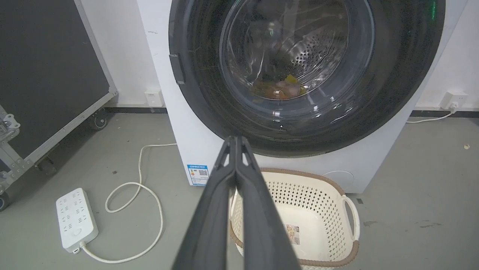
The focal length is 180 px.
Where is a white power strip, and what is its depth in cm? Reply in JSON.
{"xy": [79, 229], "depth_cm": 56.4}
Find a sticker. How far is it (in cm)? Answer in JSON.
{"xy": [197, 170], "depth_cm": 61.8}
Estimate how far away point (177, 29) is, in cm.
33.6
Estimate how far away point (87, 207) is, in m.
0.629
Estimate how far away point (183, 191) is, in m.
0.694
